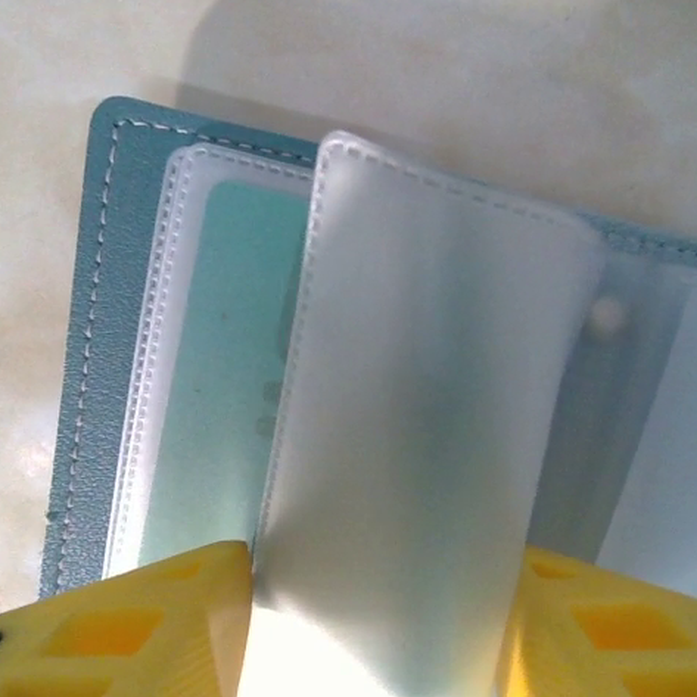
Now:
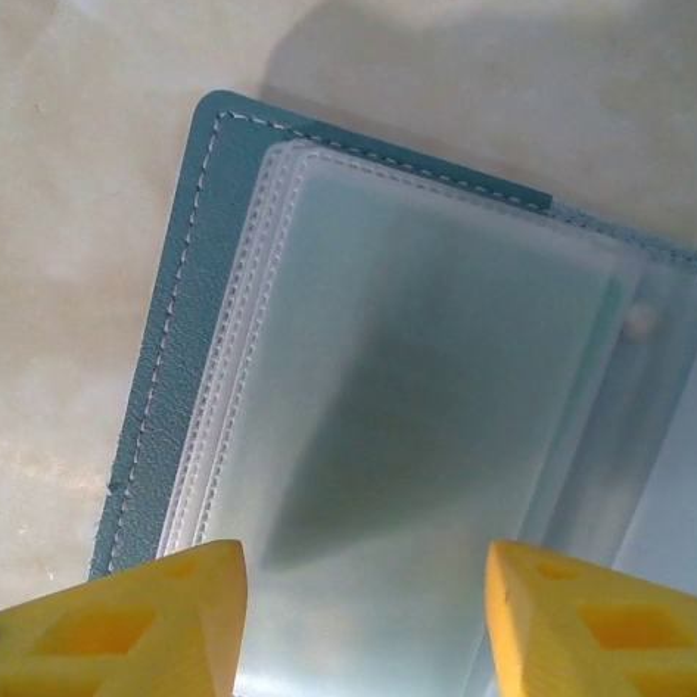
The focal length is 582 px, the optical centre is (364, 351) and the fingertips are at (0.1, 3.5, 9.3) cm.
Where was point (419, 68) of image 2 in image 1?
[335, 52]
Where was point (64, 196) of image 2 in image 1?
out of view
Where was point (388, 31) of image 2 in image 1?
[299, 15]
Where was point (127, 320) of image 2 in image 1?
[52, 345]
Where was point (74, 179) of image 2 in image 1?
out of view
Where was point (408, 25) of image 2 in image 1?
[320, 7]
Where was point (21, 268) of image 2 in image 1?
out of view
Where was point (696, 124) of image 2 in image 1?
[656, 88]
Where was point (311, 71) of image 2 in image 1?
[221, 65]
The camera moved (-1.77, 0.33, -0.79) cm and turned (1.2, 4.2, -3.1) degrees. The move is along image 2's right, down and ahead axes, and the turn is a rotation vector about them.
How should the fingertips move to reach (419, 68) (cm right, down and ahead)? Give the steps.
In image 1: (335, 52)
Lens distortion: small
Without the rotation = (335, 52) rotated by (-1.2, -4.2, 3.1) degrees = (308, 63)
Disparity in x = 308 - 419 = -111 px
Pixels from centre = 308 - 364 = -56 px
Depth = (focal length · move right - pixels from centre · move ahead) / disparity = (582 · (-1.77) - (-56) · (-0.79)) / (-111) = (-1030.14 - 44.24) / (-111) = -1074.38 / (-111) = 9.7 cm
Right of the camera = (x - centre x) · depth / focal length = (419 - 364) · 9.7 / 582 = 0.9 cm
Down from the camera = (y - centre y) · depth / focal length = (68 - 351) · 9.7 / 582 = -4.7 cm
From the fingertips = (right, down, depth) - fingertips = (0.9, -4.7, 9.7) - (0.1, 3.5, 9.3) = (0.8, -8.2, 0.4) cm
Between the fingers? no
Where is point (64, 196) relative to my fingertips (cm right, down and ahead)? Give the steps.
In image 1: out of view, so can't triangulate
Depth by eye ≈ 9.6 cm
Right of the camera = (x - centre x) · depth / focal length = (64 - 364) · 9.6 / 582 = -4.9 cm
Down from the camera = (y - centre y) · depth / focal length = (196 - 351) · 9.6 / 582 = -2.6 cm
From the fingertips = (right, down, depth) - fingertips = (-4.9, -2.6, 9.6) - (0.1, 3.5, 9.3) = (-5.0, -6.1, 0.3) cm
Between the fingers? no
